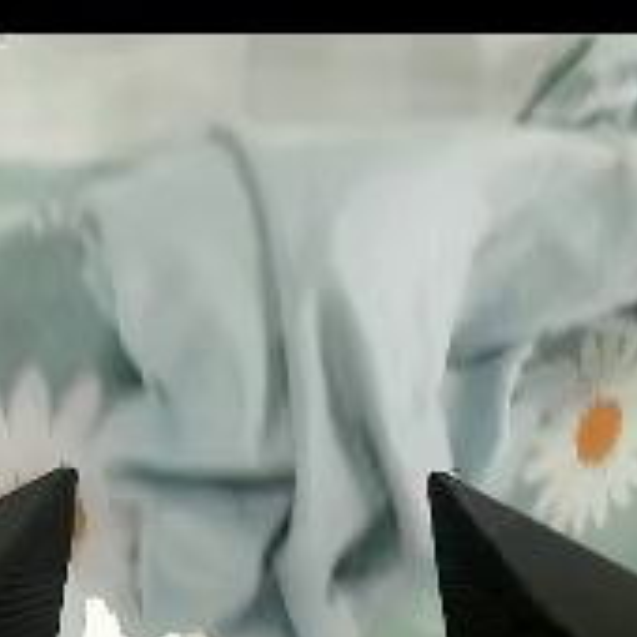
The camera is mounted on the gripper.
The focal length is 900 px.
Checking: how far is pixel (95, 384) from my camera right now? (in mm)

302 mm.

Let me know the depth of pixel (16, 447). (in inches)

11.3 in.

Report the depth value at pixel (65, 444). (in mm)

298 mm.

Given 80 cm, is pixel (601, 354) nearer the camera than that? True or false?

True.

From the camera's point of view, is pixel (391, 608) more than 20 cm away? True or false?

True.

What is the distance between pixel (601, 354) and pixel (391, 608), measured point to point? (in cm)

17.0 cm.

